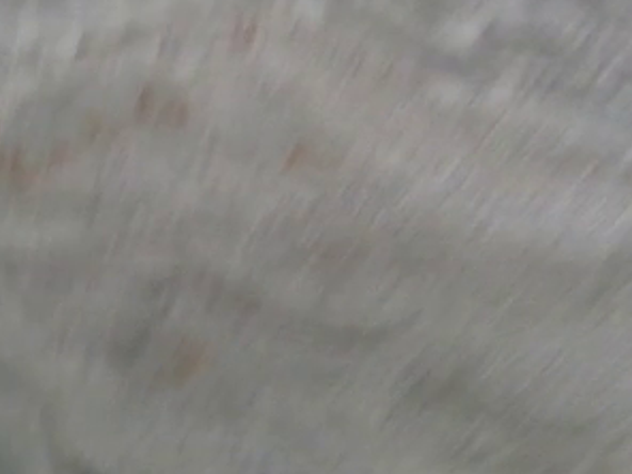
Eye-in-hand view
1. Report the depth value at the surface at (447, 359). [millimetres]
196 millimetres
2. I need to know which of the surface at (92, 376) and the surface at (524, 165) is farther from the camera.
The surface at (524, 165)
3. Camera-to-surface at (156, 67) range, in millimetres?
232 millimetres
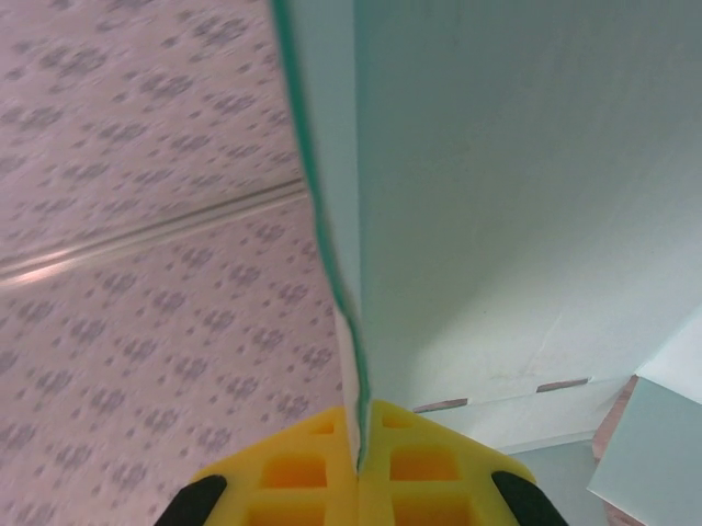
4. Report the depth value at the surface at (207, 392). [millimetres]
677 millimetres
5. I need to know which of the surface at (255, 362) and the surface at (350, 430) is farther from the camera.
The surface at (255, 362)
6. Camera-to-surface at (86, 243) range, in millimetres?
685 millimetres
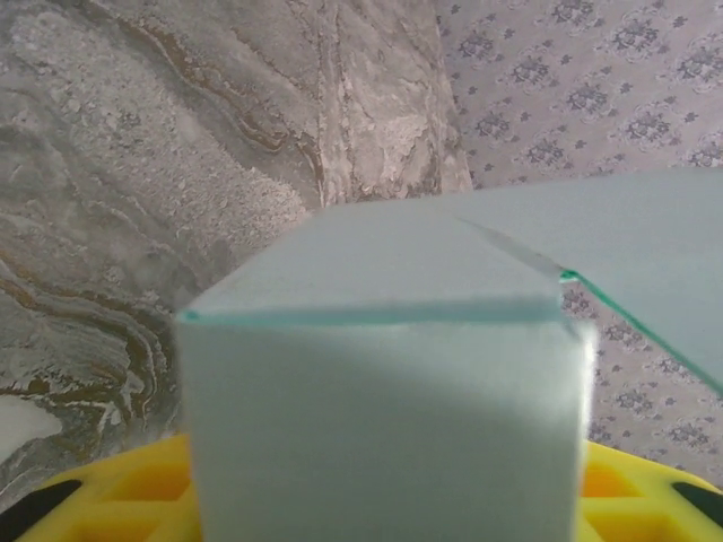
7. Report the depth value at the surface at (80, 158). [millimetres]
147 millimetres
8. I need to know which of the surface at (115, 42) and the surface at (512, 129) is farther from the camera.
The surface at (512, 129)
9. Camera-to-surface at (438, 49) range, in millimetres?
564 millimetres
